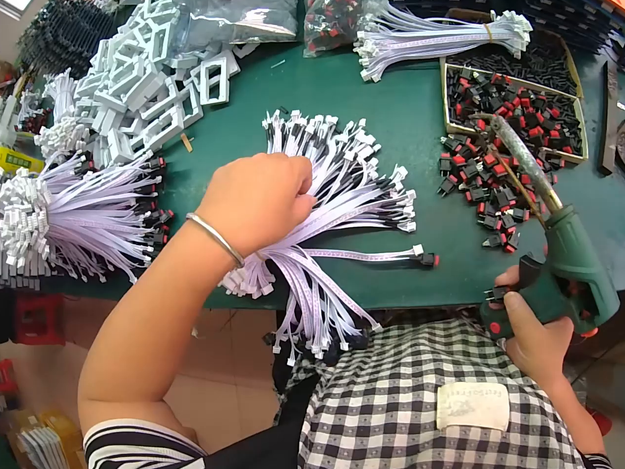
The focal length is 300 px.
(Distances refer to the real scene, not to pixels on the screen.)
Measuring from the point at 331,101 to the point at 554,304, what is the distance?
322mm

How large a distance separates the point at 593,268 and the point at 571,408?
0.17m

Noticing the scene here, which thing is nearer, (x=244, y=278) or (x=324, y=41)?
(x=244, y=278)

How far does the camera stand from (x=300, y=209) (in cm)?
26.4

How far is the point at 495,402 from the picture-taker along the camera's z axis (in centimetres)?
16.4

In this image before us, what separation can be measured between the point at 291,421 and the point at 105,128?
0.49m

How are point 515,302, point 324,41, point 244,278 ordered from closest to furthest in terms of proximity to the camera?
1. point 515,302
2. point 244,278
3. point 324,41

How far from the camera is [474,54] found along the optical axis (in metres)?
0.29

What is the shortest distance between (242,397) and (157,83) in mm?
1217

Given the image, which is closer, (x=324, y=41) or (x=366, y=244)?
(x=366, y=244)

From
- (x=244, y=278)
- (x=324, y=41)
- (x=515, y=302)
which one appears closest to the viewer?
(x=515, y=302)

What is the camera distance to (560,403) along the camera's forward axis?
17.9cm

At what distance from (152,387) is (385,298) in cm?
24.1

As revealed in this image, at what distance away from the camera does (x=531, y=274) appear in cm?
19.7

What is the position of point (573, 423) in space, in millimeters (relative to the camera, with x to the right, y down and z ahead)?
(270, 193, 175)

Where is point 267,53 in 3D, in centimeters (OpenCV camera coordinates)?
(-7.0, -26.6, 38.1)

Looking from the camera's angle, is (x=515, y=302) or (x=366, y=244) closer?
(x=515, y=302)

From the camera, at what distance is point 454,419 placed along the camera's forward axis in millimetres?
158

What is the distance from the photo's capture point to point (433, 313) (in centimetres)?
34.5

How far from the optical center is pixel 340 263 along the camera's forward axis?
1.039 ft

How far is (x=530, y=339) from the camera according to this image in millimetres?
188

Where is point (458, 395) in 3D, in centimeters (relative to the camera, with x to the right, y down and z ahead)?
(10.4, 11.5, 17.5)

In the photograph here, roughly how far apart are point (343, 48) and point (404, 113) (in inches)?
5.02
